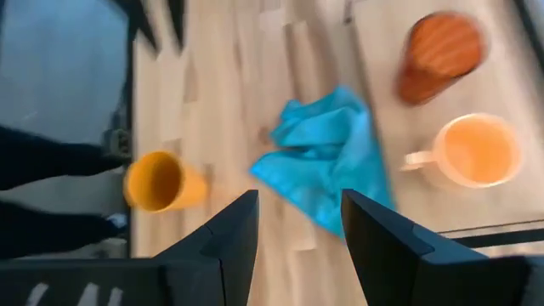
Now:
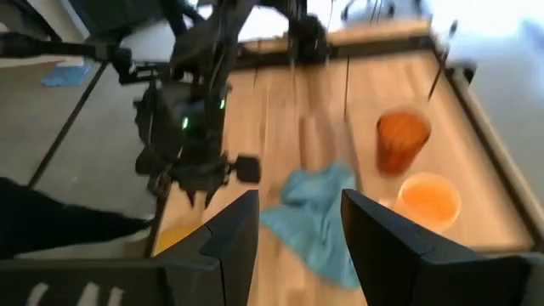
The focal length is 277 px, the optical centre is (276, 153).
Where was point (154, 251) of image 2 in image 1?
[134, 224]
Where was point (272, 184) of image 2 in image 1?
[261, 123]
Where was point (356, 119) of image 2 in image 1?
[365, 22]
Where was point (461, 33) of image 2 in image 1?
out of view
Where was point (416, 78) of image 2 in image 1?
out of view
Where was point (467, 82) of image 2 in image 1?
out of view
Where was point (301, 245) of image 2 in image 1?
[306, 200]
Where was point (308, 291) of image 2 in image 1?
[319, 251]
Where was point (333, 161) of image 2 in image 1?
[336, 85]
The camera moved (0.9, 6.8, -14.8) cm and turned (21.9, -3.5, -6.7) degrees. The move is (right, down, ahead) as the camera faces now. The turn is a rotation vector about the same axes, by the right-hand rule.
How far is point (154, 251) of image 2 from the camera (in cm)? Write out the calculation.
Match in image 1: (134, 224)
Lens distortion: small
With the camera's turn undone = (134, 224) rotated by (-21.9, 3.5, 6.7) degrees = (116, 330)
Parallax in y = 330 - 251 = 79 px
Pixels from centre = 330 - 153 = 177 px
Depth = (focal length × move down - pixels from centre × move ahead) / parallax = (277 × 6.8 - 177 × (-14.8)) / 79 = (1883.6 - (-2619.6)) / 79 = 4503.2 / 79 = 57.0 cm
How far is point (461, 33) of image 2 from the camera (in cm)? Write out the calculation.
Match in image 1: out of view, so can't triangulate
Depth ≈ 225.8 cm
